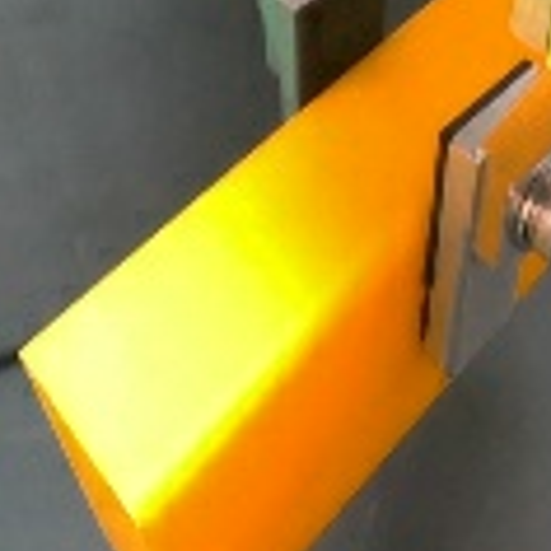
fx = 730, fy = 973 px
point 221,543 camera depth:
0.123 meters.
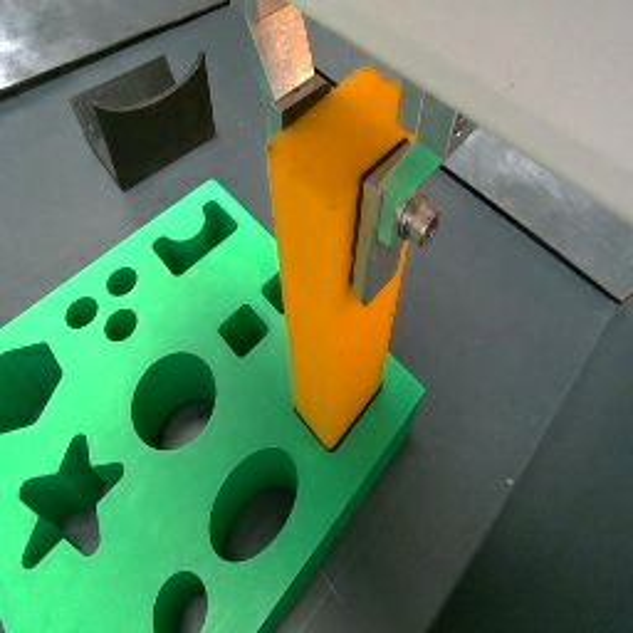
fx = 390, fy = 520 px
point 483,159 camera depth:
0.413 meters.
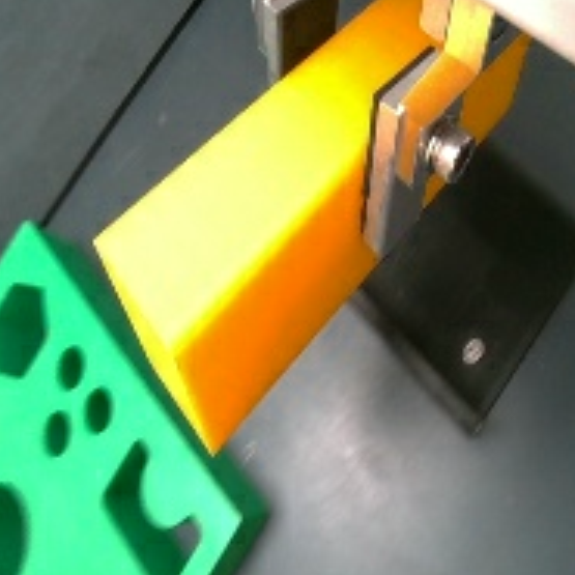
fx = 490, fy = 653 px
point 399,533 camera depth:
0.289 meters.
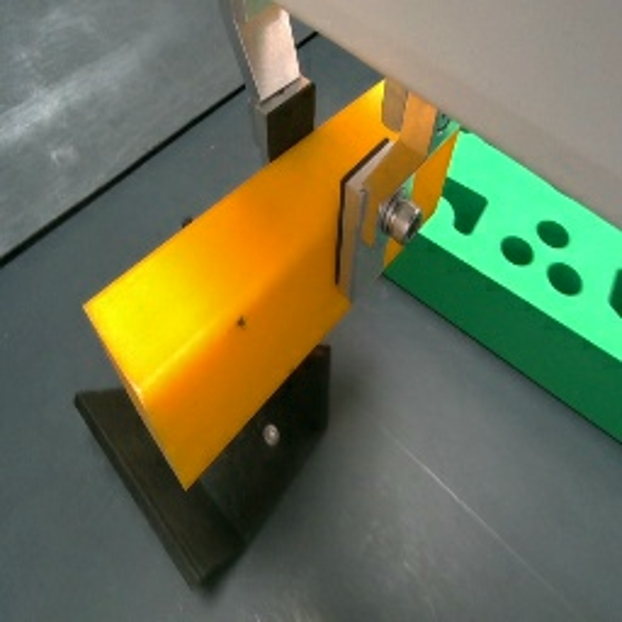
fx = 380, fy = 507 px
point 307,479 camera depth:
0.243 meters.
